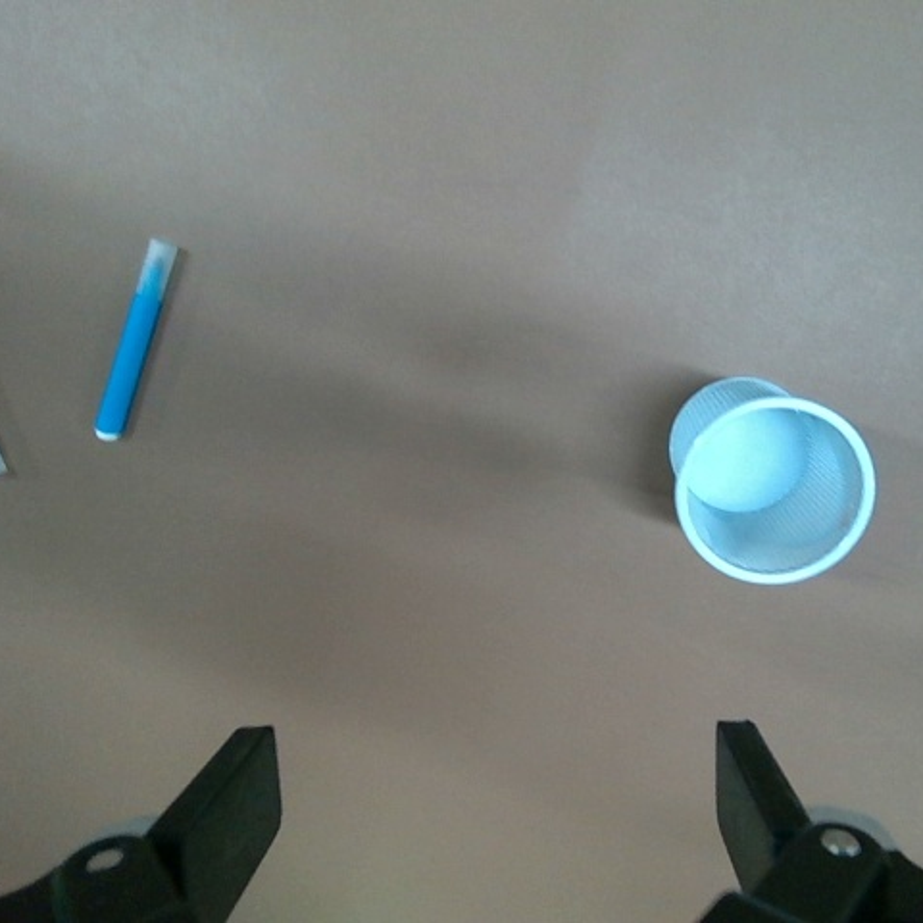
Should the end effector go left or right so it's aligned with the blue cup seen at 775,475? Right
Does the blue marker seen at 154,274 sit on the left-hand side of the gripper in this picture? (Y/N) Y
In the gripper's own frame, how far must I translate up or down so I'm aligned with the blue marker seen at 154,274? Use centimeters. 14.1 centimeters up
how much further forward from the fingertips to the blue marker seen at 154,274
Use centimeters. Approximately 30.1 centimeters
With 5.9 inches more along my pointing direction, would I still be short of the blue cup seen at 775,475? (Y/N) Y
